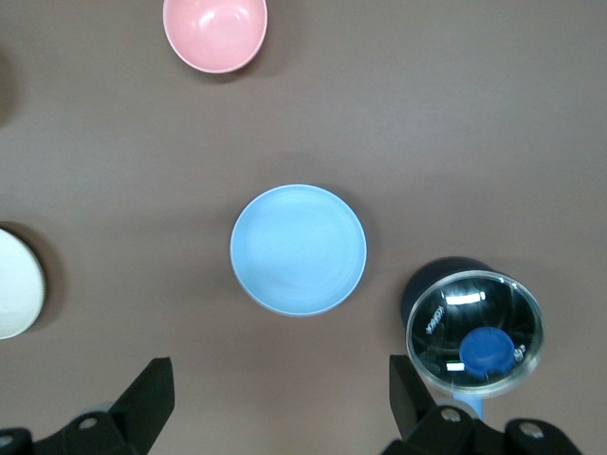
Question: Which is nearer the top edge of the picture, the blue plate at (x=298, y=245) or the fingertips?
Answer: the blue plate at (x=298, y=245)

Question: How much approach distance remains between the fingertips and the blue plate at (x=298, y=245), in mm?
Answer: 395

